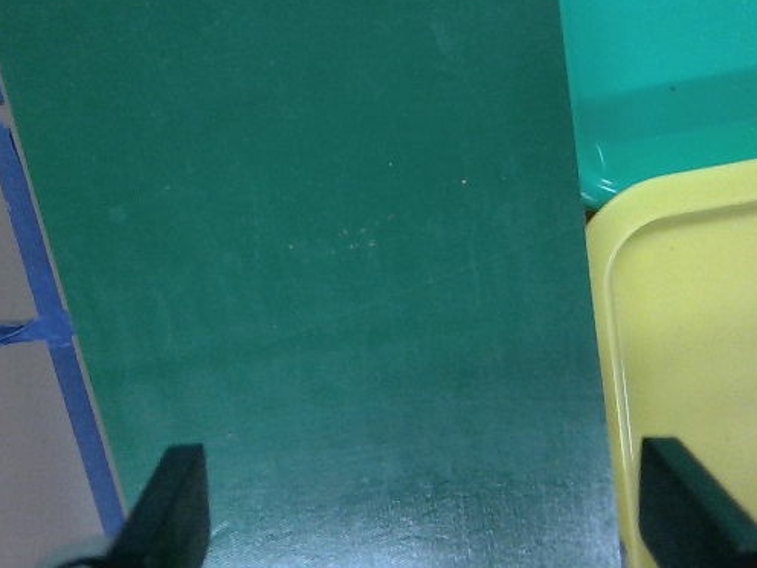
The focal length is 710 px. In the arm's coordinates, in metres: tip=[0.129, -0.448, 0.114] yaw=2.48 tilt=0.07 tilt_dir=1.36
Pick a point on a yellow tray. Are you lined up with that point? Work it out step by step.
Yellow tray: at (745, 341)
Going straight down, the gripper lands at: (400, 365)
Offset right in the image ≈ 0.144 m
Offset up in the image ≈ -0.024 m (as if seen from straight overhead; perspective puts the point's pixel above the landing spot)
Image right, in the arm's axes = (cos(yaw), sin(yaw)) = (cos(2.48), sin(2.48)) = (-0.789, 0.614)
Image up, in the arm's axes = (-sin(yaw), cos(yaw)) = (-0.614, -0.789)
Move = offset right × image right + offset up × image up = 0.144 × (-0.789, 0.614) + (-0.024) × (-0.614, -0.789) = (-0.099, 0.107) m
New position = tip + move = (0.129, -0.448) + (-0.099, 0.107) = (0.030, -0.341) m
Length of the move = √((-0.099)² + 0.107²) = 0.146 m
Lined up (within 0.02 m)? 0.146 ≥ 0.02, so no
